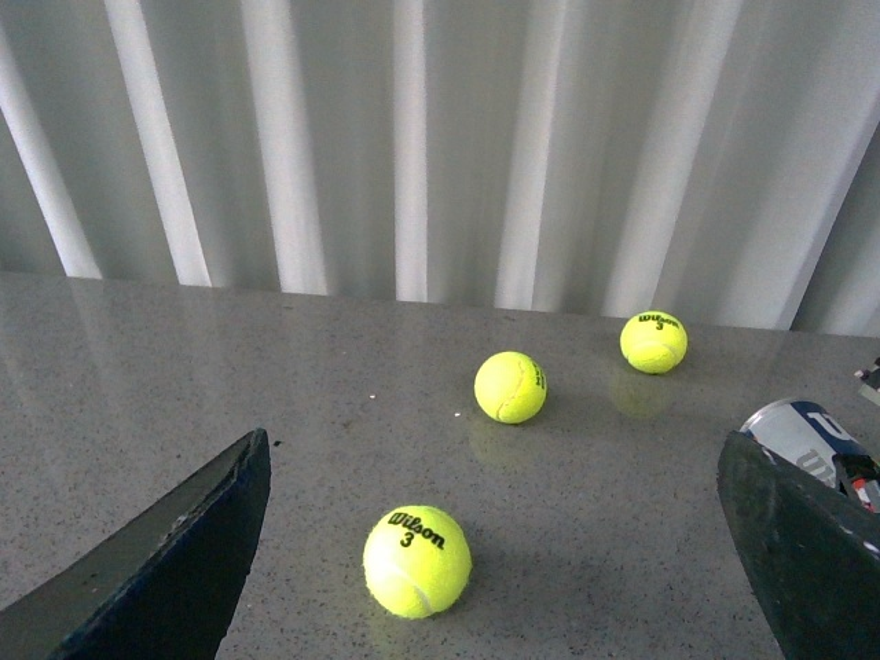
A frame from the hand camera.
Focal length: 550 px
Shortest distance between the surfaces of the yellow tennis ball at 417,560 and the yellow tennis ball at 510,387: 15 cm
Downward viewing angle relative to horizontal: 30°
